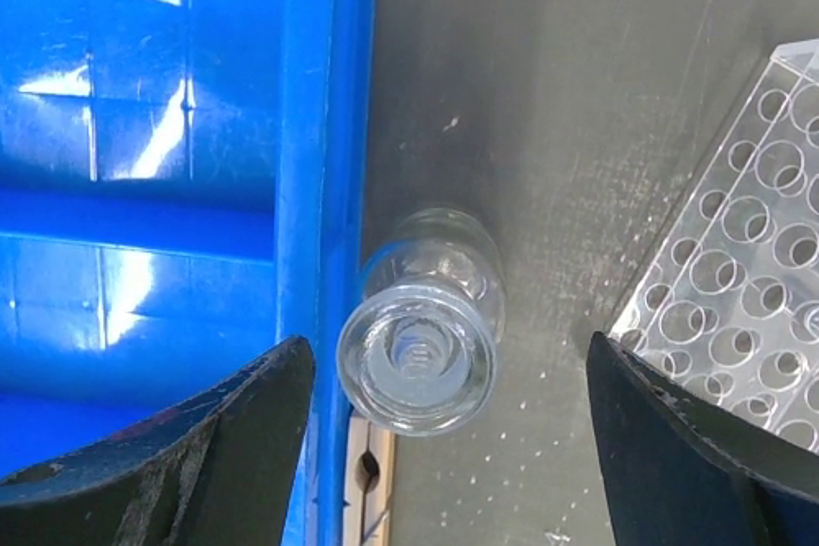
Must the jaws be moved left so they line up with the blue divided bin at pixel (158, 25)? Yes
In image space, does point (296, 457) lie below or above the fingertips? Below
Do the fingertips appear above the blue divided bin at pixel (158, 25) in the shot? No
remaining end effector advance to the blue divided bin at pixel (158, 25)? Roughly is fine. Roughly 0.12 m
